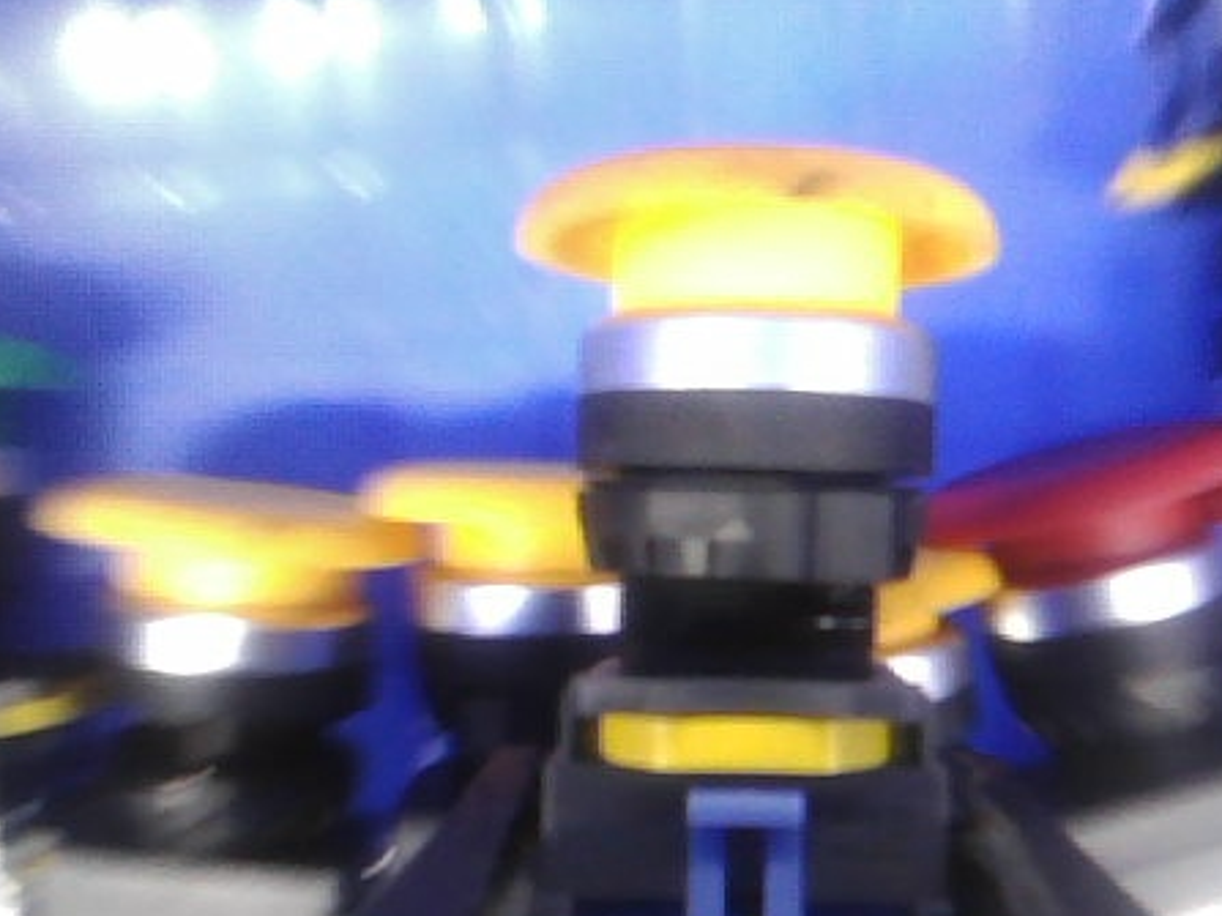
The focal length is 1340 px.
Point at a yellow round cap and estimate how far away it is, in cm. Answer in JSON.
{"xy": [826, 231], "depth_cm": 9.9}
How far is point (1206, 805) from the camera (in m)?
0.151
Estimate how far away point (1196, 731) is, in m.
0.153
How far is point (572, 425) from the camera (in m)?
0.174
